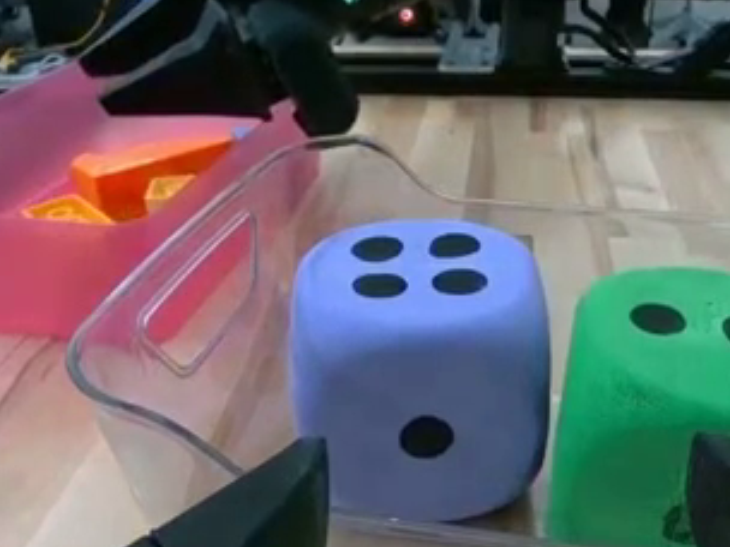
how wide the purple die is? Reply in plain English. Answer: The purple die measures 3 inches across.
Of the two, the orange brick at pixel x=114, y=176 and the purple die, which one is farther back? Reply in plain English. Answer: Of the orange brick at pixel x=114, y=176 and the purple die, the one farther from the camera is the orange brick.
